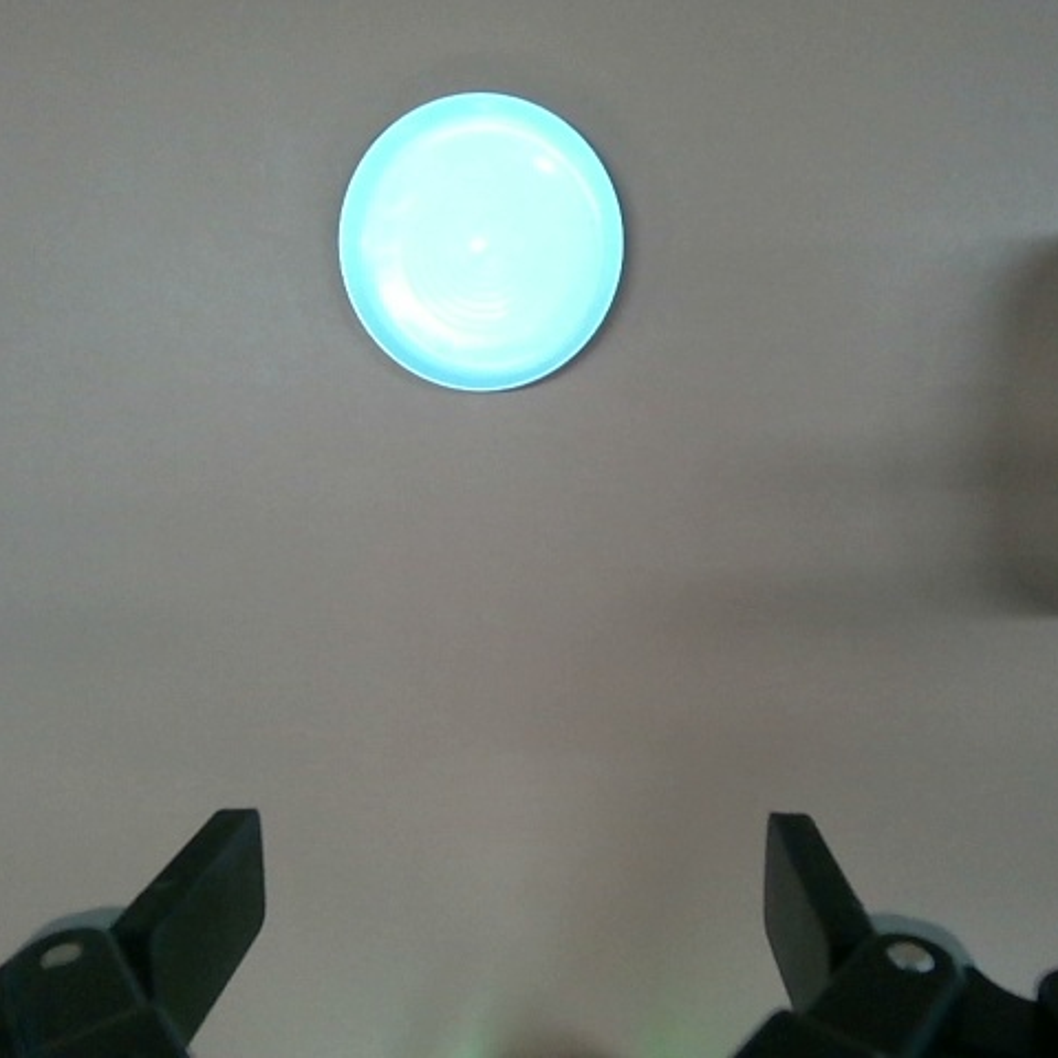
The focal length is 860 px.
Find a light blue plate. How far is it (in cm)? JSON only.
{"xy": [479, 219], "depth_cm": 56.1}
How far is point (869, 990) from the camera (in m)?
0.099
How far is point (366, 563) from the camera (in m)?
0.613
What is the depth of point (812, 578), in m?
0.599
